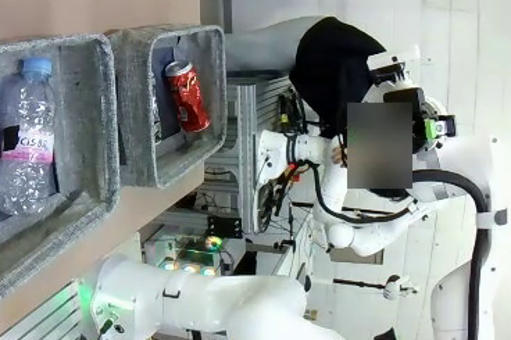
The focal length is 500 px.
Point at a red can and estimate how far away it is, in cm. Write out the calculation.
Pixel: (195, 120)
Endpoints: (177, 62), (198, 131)
Size in the image = sqrt((198 - 177)^2 + (131 - 62)^2) = 72 px
Real size: about 13.2 cm
Distance from the camera = focal length * real size / size in the image = 500 * 13.2 / 72 = 91.7 cm
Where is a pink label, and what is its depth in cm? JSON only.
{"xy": [35, 143], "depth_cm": 50.1}
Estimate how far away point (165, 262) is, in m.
2.83
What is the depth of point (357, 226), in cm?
183.1
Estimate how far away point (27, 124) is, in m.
0.50
